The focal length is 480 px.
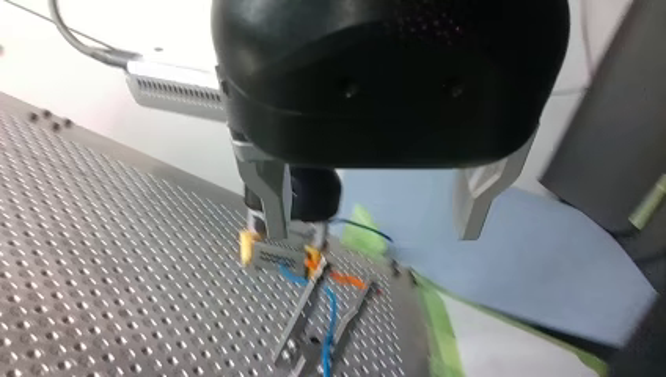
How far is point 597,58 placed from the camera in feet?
4.129

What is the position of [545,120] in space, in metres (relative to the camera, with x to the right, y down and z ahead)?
(0.575, -0.231, 1.329)

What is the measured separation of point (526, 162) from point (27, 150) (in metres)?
1.218

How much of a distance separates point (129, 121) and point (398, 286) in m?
0.809

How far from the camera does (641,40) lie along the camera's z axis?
113.6 centimetres

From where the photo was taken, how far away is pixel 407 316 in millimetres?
591

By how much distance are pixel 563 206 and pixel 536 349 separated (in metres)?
0.598

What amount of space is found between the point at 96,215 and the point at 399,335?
347mm

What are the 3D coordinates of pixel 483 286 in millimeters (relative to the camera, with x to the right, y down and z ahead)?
(241, 139, 796)

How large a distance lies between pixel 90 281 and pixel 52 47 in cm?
90.6

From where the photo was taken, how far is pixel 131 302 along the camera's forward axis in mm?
396

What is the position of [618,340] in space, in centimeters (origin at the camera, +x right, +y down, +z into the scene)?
(45.4, 22.2, 77.7)

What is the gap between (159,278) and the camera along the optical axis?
440mm

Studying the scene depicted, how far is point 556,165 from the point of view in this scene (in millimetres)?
1320

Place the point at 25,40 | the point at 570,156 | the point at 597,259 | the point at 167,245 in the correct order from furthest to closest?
the point at 570,156 → the point at 25,40 → the point at 597,259 → the point at 167,245

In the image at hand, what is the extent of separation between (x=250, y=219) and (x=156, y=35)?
3.230 feet

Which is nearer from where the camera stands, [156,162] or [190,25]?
[156,162]

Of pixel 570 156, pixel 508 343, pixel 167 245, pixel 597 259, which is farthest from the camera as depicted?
pixel 570 156

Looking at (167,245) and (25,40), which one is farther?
(25,40)

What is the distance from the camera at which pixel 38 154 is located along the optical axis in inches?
21.66

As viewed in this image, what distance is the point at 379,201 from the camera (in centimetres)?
94.8

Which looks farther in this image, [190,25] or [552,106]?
[552,106]

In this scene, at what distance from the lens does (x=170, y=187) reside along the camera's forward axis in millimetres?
625
